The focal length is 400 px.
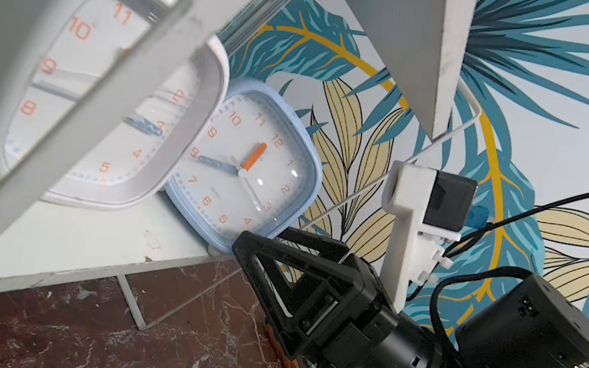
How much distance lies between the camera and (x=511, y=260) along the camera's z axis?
0.710 metres

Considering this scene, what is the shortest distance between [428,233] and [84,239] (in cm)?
20.0

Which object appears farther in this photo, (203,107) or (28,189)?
(203,107)

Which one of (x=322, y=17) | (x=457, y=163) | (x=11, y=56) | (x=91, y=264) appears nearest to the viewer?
(x=11, y=56)

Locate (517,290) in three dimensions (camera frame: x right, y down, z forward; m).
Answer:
(0.137, 0.065, 0.271)

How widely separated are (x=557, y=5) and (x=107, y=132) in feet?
2.689

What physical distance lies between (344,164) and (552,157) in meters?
0.320

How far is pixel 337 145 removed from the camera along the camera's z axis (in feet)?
2.680

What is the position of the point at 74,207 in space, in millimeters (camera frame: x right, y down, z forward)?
(-101, 10, 170)

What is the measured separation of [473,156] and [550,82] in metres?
0.141

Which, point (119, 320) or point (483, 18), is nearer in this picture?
point (119, 320)

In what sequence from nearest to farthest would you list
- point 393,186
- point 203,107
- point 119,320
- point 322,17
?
point 203,107 < point 393,186 < point 119,320 < point 322,17

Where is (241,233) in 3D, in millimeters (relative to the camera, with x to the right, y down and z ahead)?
(-36, 31, 256)

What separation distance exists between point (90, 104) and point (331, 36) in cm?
81.2

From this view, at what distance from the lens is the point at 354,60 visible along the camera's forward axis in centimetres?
82.6

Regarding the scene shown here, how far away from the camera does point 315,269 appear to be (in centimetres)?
24.8

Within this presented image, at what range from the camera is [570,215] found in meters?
0.695

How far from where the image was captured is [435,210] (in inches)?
10.32

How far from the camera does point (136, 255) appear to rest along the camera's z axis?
19.8 cm

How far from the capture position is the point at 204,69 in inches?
7.25

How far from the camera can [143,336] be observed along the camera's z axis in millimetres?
391

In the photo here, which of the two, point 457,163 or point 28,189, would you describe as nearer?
point 28,189

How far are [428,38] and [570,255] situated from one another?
64.9cm
